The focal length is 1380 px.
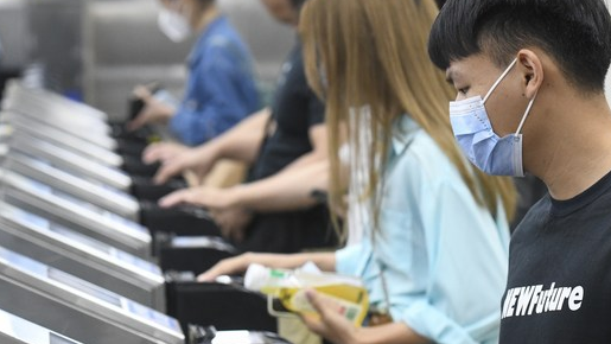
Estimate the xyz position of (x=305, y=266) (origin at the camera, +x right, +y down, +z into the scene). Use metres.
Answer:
(0.00, 0.17, 2.47)

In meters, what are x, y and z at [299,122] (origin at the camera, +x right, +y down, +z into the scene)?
(-0.02, -0.12, 3.49)

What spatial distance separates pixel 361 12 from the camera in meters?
2.33

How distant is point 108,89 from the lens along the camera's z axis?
9.69 metres

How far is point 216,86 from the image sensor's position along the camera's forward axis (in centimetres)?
505

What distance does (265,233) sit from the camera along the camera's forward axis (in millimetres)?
3540

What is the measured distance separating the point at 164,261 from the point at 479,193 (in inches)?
36.2

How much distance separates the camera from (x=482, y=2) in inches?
64.2

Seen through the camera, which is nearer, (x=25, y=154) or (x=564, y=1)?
(x=564, y=1)

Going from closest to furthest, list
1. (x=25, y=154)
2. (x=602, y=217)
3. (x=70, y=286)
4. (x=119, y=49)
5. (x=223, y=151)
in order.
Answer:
(x=602, y=217) → (x=70, y=286) → (x=25, y=154) → (x=223, y=151) → (x=119, y=49)

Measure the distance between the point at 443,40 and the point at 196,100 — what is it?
354 cm

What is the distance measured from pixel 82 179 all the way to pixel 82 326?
161cm

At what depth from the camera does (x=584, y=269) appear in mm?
1484

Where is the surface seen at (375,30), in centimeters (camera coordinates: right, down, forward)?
(12, -24, 232)

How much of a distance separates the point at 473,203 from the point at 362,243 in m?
0.29

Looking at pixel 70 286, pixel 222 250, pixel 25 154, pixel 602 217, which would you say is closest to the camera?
pixel 602 217

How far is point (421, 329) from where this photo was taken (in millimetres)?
2235

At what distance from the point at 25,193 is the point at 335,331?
1022mm

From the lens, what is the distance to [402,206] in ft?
7.64

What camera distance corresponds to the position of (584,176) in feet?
5.11

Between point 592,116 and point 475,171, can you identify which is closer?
point 592,116

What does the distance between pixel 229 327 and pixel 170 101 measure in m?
3.51

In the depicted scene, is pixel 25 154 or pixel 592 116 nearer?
pixel 592 116
